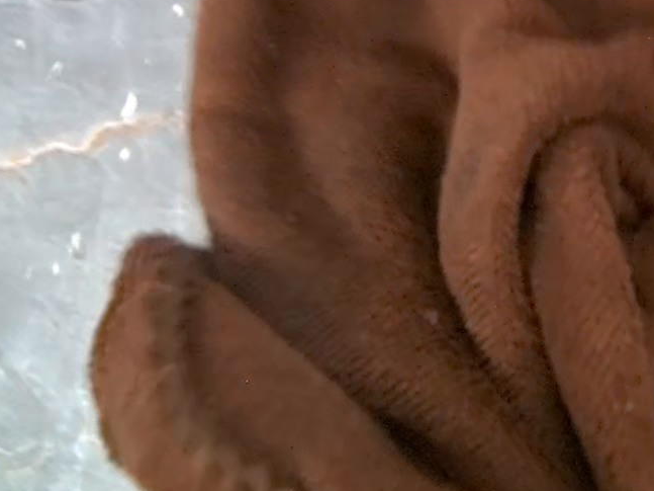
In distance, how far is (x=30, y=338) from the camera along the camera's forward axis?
0.599 ft

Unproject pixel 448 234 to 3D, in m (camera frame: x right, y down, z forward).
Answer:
(0.018, -0.002, 0.094)

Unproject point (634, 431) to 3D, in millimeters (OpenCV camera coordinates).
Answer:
(39, 22, 81)

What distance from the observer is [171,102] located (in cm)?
16.1

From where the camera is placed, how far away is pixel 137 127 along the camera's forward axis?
16.5cm

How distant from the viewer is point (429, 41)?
4.74 inches

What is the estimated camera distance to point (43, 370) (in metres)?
0.182

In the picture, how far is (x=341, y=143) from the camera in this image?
11.3 cm

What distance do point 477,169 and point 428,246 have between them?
0.051 ft

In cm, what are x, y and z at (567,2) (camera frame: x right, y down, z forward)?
(4.4, -4.1, 11.5)

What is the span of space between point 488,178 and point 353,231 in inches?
0.96

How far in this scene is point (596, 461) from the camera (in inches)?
3.22

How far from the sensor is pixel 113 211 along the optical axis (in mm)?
170

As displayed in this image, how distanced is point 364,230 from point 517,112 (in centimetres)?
2.9

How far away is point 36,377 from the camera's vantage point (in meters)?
0.183
